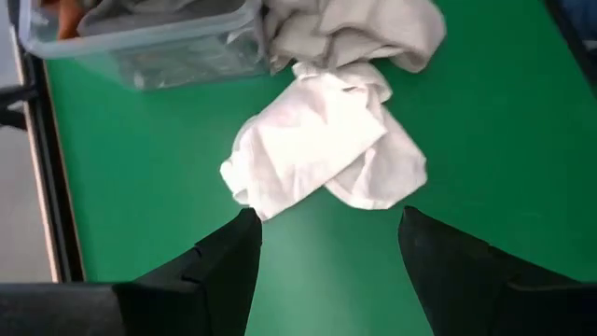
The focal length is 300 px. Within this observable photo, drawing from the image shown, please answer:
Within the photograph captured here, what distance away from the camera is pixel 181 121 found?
0.446 m

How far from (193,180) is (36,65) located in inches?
12.32

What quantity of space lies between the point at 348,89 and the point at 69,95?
1.457 ft

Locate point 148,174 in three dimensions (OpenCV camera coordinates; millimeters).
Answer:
(-224, 4, 442)

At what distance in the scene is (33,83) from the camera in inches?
17.75

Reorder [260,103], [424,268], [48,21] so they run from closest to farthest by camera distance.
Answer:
[424,268] < [48,21] < [260,103]

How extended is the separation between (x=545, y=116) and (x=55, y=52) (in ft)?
1.897

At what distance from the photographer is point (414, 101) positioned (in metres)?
0.417

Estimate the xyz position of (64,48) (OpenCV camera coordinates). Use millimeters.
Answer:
(-241, -126, 305)

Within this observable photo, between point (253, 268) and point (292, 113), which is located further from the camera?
point (292, 113)

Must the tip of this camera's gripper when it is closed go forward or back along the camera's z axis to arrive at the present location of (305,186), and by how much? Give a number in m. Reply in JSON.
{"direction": "forward", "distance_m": 0.277}

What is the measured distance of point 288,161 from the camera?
37.7cm

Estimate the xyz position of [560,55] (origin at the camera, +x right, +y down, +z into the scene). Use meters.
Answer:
(0.347, -0.155, 0.401)

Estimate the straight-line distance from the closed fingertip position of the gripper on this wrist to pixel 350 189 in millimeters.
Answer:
294

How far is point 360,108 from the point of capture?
0.375 meters

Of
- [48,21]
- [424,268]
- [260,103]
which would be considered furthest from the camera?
[260,103]

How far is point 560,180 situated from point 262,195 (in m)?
0.370

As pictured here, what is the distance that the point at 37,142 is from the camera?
44.3 centimetres

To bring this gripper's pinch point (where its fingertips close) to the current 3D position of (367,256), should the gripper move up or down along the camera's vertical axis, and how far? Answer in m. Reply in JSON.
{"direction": "down", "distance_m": 0.092}

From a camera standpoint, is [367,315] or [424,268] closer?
[424,268]

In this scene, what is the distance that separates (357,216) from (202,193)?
218 mm

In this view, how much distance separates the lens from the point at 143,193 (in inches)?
17.28

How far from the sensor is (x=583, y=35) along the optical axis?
401mm

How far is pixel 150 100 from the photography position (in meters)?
0.459

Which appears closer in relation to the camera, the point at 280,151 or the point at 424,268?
the point at 424,268

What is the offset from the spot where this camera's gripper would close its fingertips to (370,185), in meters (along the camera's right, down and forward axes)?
(0.079, -0.001, 0.280)

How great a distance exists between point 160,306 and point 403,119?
415mm
